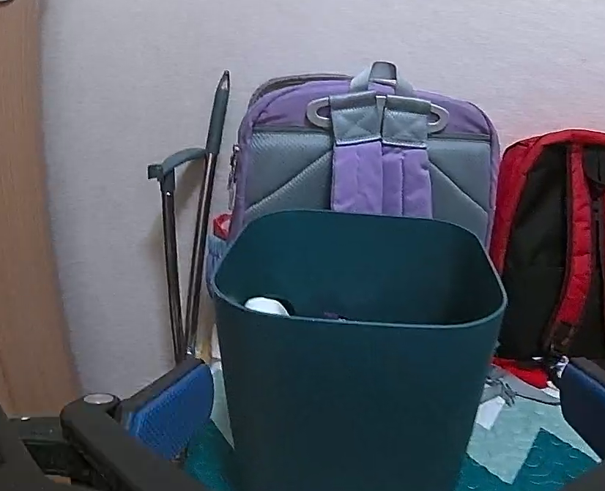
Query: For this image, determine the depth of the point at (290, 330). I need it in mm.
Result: 348
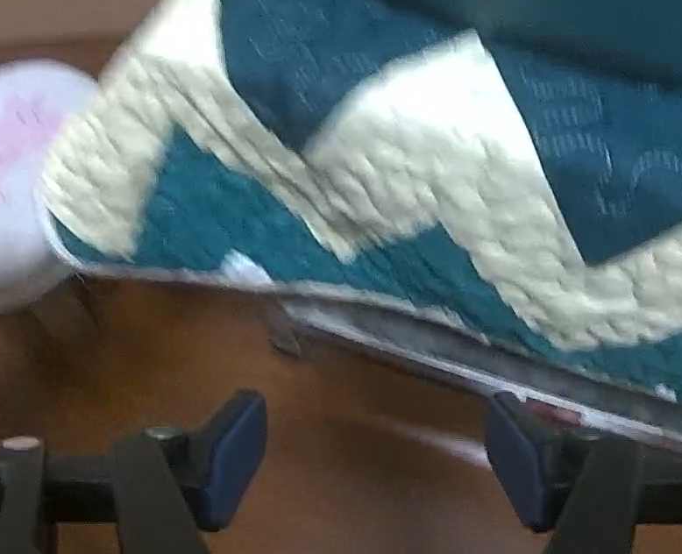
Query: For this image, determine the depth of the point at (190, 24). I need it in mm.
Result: 281
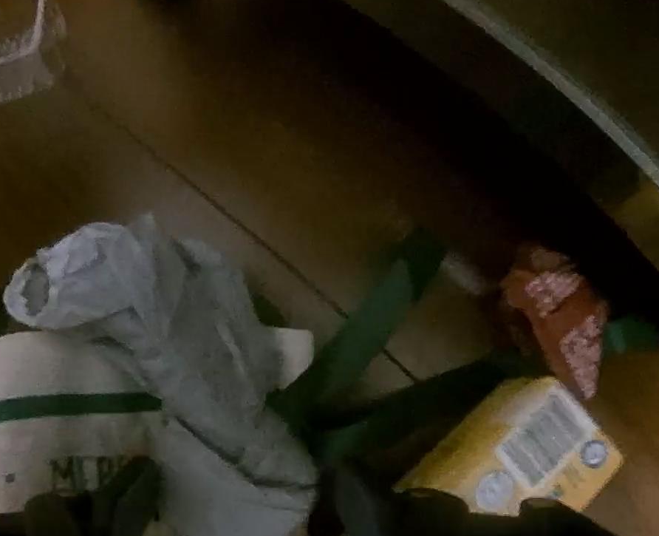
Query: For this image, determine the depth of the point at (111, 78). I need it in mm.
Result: 223
